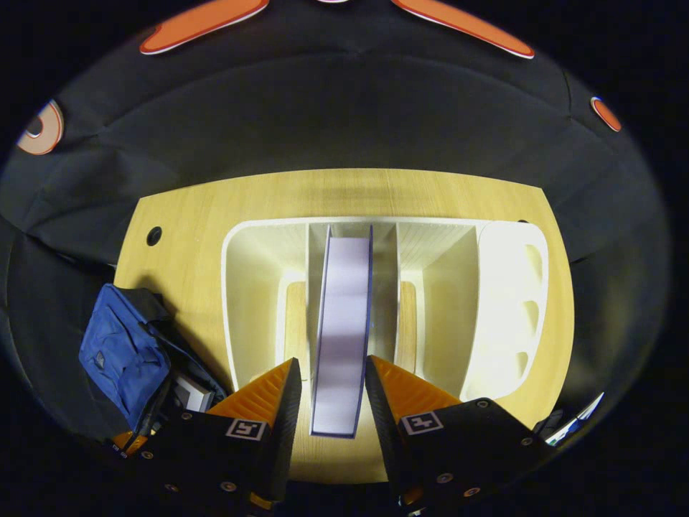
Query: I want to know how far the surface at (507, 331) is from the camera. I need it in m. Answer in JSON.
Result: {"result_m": 0.18}
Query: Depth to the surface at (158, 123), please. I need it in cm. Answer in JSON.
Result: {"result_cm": 18}
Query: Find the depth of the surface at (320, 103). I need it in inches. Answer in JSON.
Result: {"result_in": 9}
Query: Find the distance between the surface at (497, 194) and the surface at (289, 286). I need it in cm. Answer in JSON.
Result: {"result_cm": 48}
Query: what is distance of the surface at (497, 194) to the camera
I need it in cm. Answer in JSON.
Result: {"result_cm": 41}
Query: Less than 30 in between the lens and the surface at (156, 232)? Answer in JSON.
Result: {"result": true}
